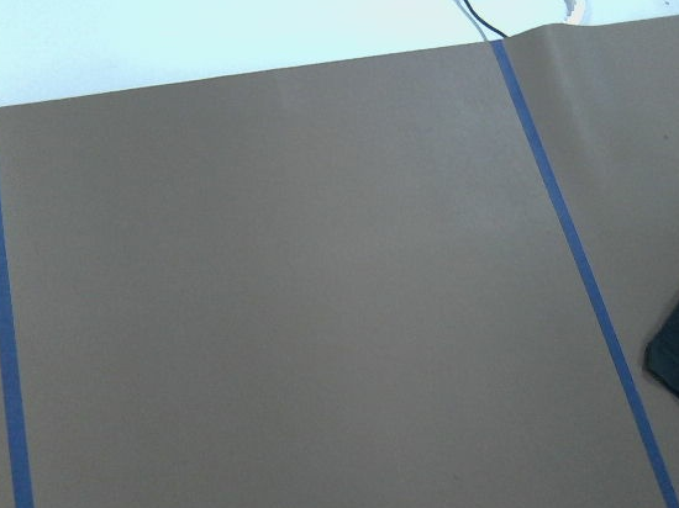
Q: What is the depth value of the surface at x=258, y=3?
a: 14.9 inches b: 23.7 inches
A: b
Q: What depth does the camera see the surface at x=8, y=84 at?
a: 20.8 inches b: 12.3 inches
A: a
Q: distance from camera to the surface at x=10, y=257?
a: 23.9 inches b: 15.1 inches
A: b
